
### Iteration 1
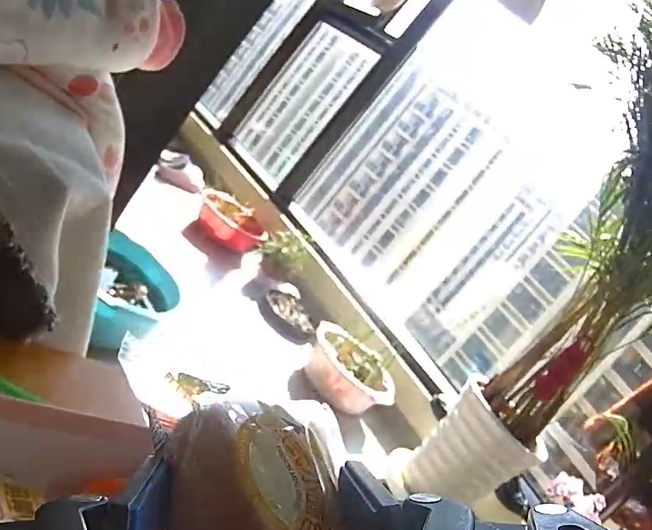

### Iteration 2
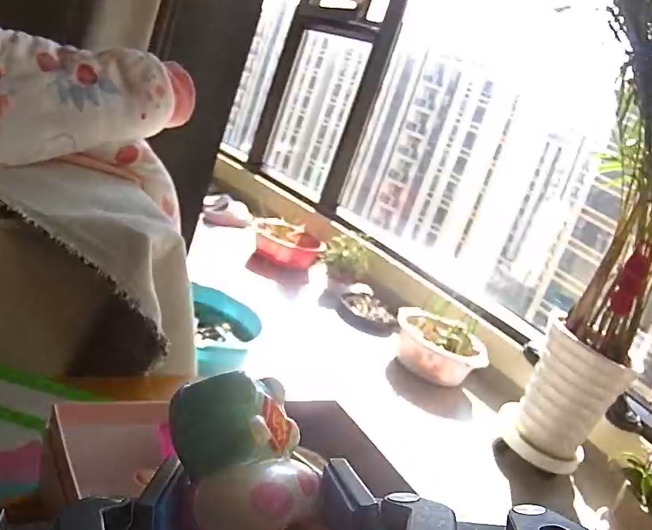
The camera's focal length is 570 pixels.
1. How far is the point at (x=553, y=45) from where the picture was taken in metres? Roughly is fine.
2.2 metres
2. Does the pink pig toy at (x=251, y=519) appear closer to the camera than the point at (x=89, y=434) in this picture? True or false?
true
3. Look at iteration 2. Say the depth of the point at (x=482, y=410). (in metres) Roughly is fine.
1.9 metres
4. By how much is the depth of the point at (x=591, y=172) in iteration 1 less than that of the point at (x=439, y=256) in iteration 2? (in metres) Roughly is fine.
0.5 metres
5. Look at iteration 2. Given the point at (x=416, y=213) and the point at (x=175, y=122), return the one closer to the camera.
the point at (x=175, y=122)
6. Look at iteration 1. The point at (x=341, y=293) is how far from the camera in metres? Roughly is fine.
2.4 metres
